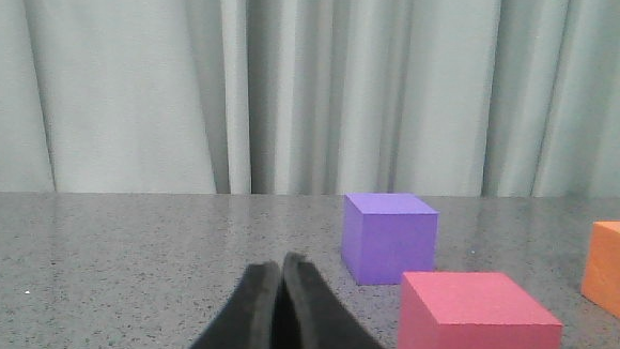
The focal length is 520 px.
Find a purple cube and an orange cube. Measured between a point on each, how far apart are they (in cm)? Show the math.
Purple cube: at (390, 228), depth ≈ 40.9 cm
Orange cube: at (602, 274), depth ≈ 39.3 cm
Difference in the image plane ≈ 15.7 cm
Depth difference = 40.9 - 39.3 = 1.6 cm
Straight-line distance = √(difference in the image plane² + depth difference²) = √(15.7² + 1.6²) = 15.8 cm
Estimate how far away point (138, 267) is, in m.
0.441
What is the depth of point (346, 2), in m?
0.651
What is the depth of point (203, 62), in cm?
64.9
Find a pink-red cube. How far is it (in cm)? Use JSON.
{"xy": [476, 335], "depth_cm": 24.5}
